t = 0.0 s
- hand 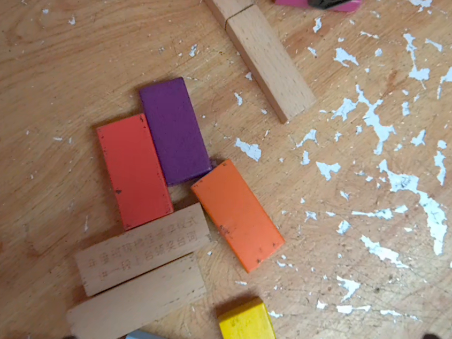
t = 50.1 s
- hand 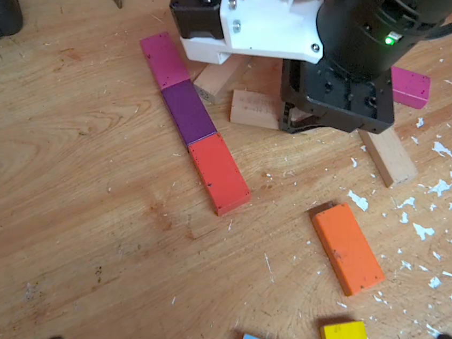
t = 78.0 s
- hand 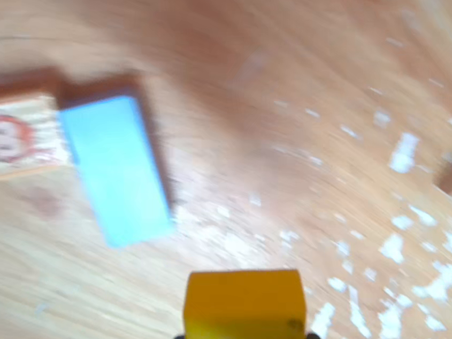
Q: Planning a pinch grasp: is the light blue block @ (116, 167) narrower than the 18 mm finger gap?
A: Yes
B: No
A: B
